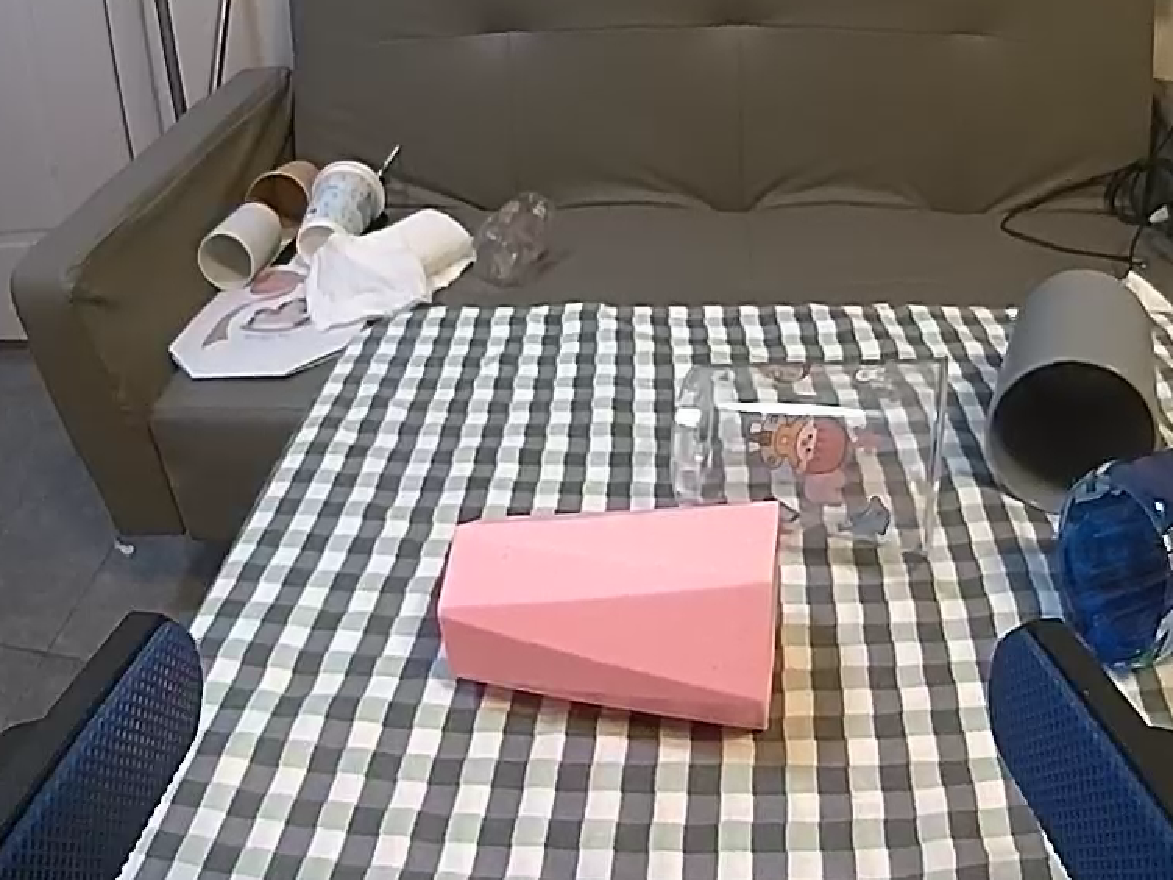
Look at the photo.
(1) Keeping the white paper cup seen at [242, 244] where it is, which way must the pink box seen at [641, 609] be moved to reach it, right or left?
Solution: left
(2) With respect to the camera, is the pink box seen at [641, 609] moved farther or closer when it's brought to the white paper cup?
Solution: farther
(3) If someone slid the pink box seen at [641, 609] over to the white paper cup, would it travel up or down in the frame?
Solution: up
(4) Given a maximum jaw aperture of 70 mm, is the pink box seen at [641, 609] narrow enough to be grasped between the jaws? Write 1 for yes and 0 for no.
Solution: 1
